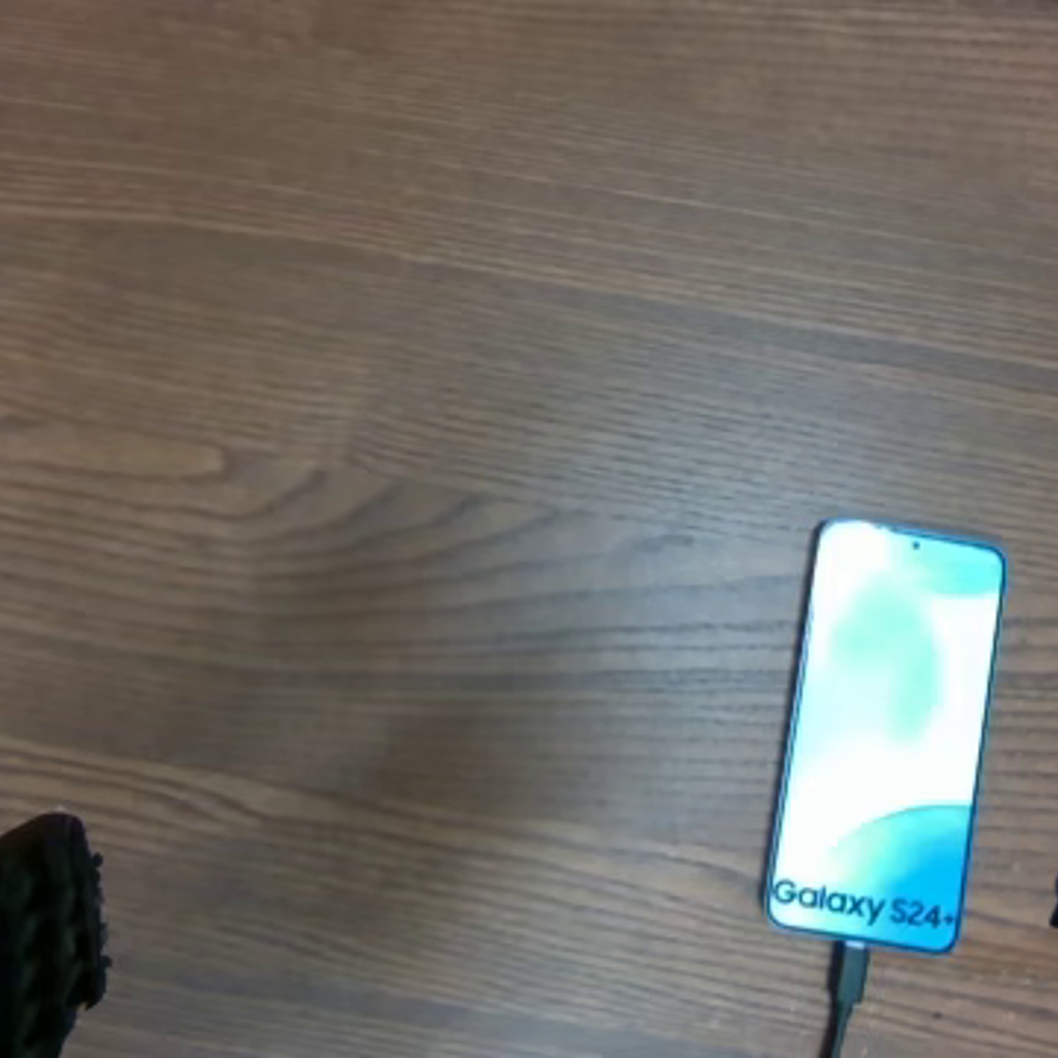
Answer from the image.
> How long is the phone near (880, 792), as best you can tell?
1. 5.6cm
2. 9.3cm
3. 15.7cm
3.
> Let me know whether the phone near (880, 792) exceeds 3.3cm in width.
1. Yes
2. No
1.
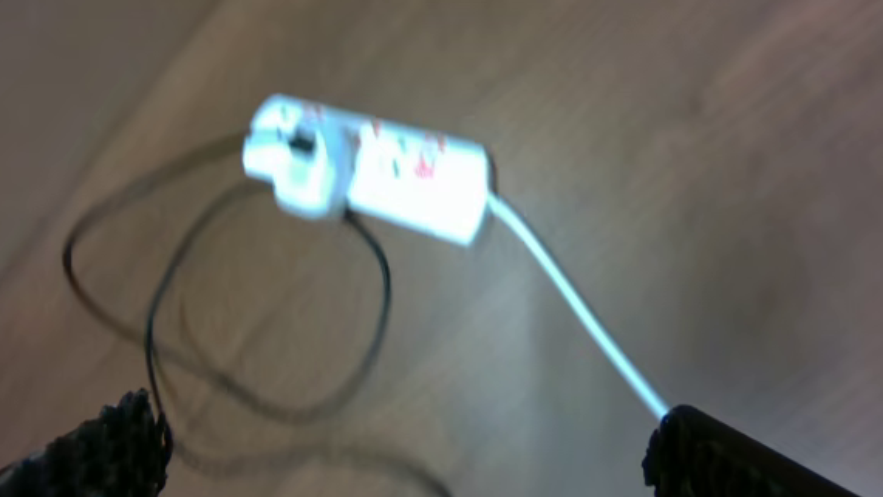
> Let me know whether the white plug block near (382, 167) exceeds 10cm in width.
1. No
2. Yes
1.
